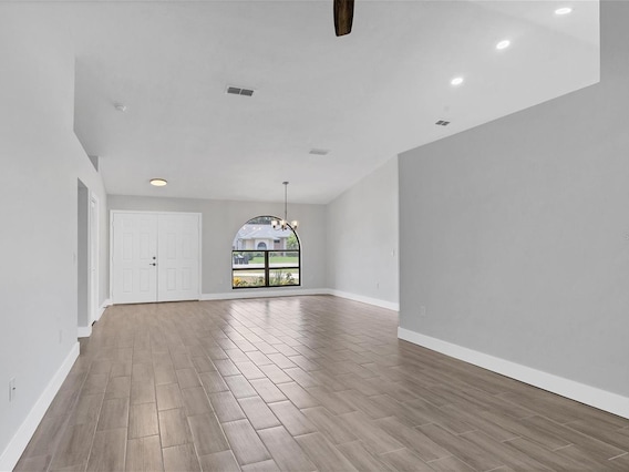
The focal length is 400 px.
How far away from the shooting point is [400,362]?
412 centimetres

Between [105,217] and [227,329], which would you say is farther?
[105,217]

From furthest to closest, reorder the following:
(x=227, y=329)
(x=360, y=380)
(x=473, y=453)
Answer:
(x=227, y=329)
(x=360, y=380)
(x=473, y=453)

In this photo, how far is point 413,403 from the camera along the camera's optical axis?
3.03 meters

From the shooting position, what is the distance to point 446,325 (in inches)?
177

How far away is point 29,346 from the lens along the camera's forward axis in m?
2.57

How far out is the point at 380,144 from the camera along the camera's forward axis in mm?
6993

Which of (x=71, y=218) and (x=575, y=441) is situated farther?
(x=71, y=218)

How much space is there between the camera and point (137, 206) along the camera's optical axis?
8774mm

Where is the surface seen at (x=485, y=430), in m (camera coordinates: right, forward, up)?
(1.10, 2.58, -1.25)

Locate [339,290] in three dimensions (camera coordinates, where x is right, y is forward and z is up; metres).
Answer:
(0.62, 9.95, -1.36)

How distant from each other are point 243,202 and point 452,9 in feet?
22.6

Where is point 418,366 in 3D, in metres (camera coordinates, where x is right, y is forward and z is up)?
(1.04, 4.01, -1.30)

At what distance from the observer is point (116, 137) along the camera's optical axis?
5.96 meters

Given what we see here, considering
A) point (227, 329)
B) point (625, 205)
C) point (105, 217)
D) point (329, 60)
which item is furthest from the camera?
point (105, 217)

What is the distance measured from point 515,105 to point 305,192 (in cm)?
502

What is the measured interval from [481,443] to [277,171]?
6348mm

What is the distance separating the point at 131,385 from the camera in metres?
3.45

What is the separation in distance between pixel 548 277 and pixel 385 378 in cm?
165

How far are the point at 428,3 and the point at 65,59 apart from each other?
3331 millimetres

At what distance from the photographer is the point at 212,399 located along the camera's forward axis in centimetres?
311

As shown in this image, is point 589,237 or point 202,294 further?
point 202,294

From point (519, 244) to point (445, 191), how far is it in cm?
112
